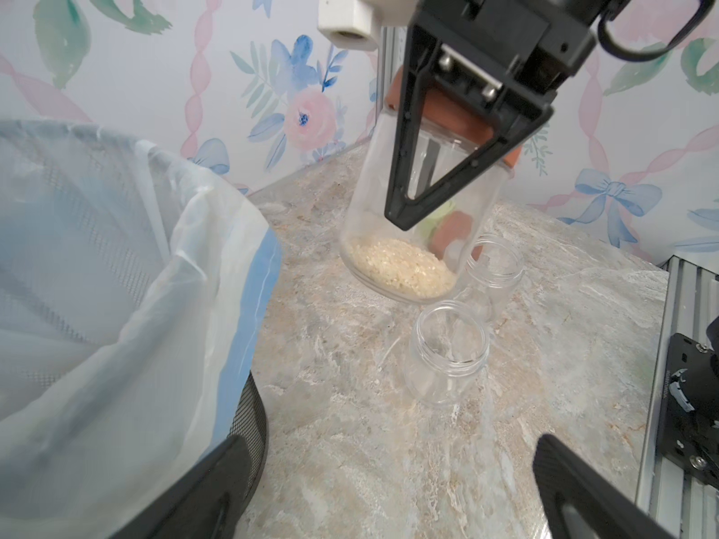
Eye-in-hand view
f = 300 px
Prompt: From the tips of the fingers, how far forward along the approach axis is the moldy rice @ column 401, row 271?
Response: About 10.4 centimetres

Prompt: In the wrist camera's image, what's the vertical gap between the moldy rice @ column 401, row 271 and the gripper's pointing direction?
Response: Up: 0.6 centimetres

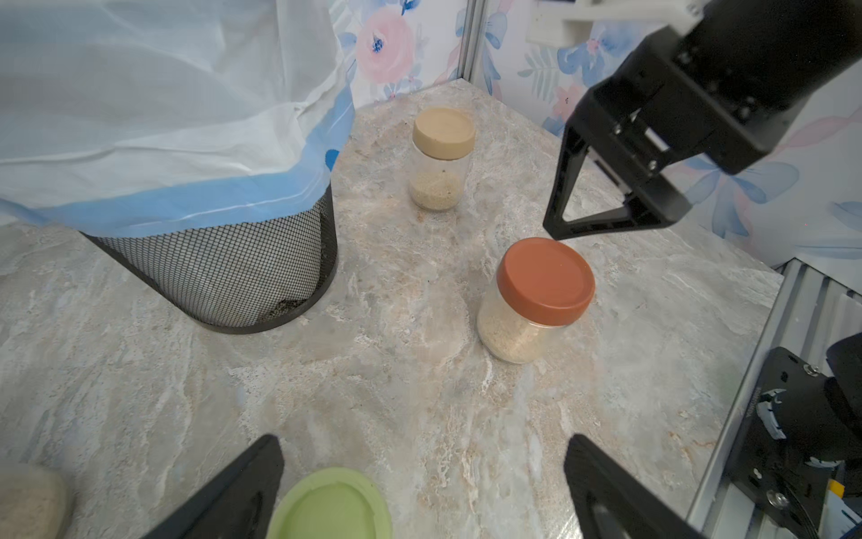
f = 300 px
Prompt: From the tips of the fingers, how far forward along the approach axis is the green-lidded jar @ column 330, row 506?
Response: About 4.9 centimetres

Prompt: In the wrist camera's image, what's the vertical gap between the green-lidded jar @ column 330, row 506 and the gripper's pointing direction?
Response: Down: 12.6 centimetres

